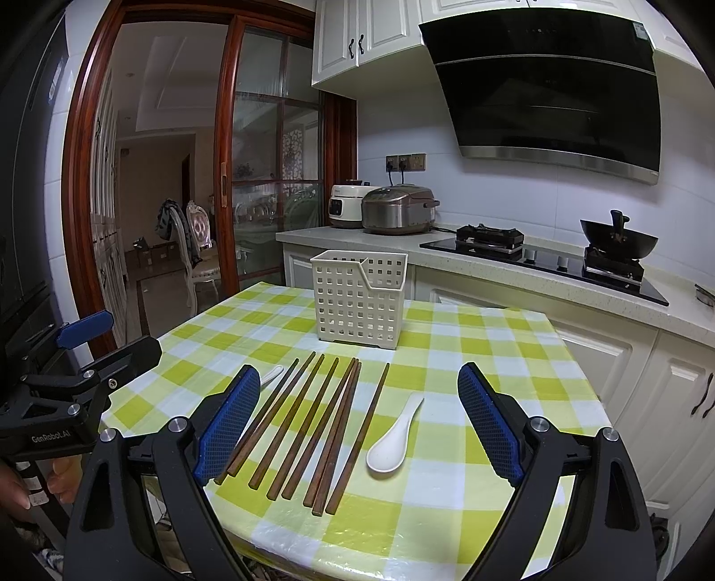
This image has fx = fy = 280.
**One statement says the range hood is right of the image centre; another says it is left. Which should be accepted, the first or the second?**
The first

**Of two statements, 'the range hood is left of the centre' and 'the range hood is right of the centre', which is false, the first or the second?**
The first

